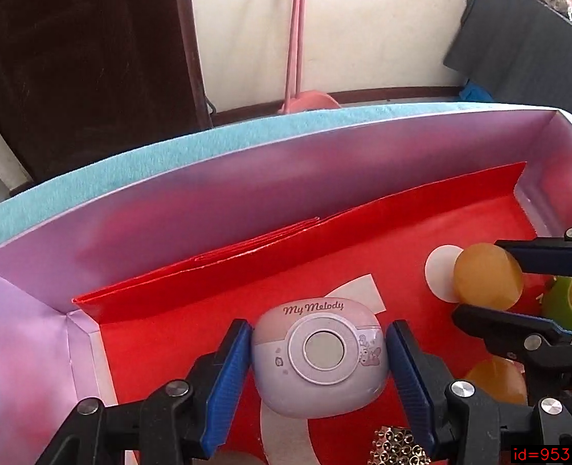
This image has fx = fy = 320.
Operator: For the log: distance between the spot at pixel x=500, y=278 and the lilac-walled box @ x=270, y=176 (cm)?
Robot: approximately 11.4 cm
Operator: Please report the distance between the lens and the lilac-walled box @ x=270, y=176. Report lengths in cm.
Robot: approximately 10.9 cm
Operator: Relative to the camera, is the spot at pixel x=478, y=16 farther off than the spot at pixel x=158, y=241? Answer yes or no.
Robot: yes
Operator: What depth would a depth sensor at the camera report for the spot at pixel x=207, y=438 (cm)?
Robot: approximately 6.1 cm
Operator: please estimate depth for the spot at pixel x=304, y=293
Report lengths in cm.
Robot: approximately 14.1 cm
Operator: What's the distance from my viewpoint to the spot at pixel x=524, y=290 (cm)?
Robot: approximately 13.9 cm
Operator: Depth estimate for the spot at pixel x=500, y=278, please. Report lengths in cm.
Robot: approximately 12.2 cm
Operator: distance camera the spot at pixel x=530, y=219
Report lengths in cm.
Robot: approximately 16.1 cm
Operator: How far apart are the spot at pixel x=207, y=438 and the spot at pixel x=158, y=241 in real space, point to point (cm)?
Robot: approximately 7.6 cm
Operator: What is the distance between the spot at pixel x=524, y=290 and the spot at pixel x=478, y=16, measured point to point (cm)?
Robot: approximately 135.0 cm
